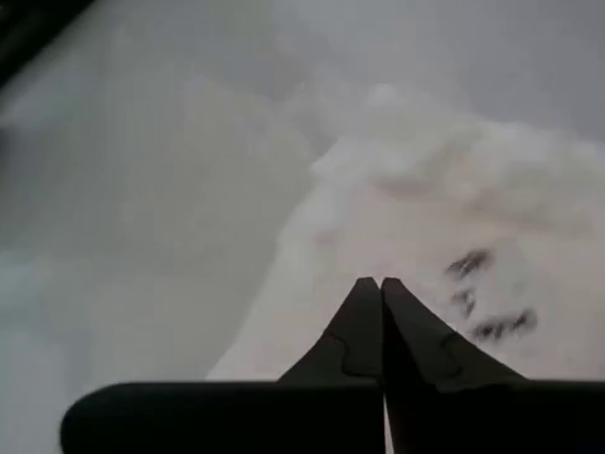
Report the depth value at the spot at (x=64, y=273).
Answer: Roughly 30.1 centimeters.
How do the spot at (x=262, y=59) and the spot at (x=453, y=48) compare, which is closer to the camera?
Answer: The spot at (x=453, y=48).
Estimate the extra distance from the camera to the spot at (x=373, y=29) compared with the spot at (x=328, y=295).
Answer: Roughly 4.8 centimeters.
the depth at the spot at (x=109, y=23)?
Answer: Roughly 38.2 centimeters.
